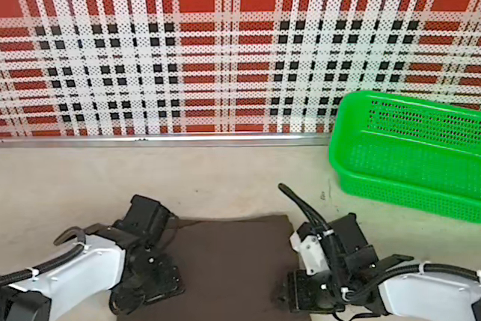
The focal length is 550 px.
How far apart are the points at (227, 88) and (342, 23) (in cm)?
28.2
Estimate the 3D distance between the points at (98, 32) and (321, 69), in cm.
46.9
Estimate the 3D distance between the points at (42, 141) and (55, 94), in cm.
15.2
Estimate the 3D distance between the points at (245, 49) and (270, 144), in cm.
25.5
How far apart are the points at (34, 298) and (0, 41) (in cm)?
75.5
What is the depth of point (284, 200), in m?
0.822
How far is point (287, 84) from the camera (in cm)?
120.3
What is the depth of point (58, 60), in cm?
113.4
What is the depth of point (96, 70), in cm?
116.5
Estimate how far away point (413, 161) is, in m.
1.196
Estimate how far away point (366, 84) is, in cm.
119.9
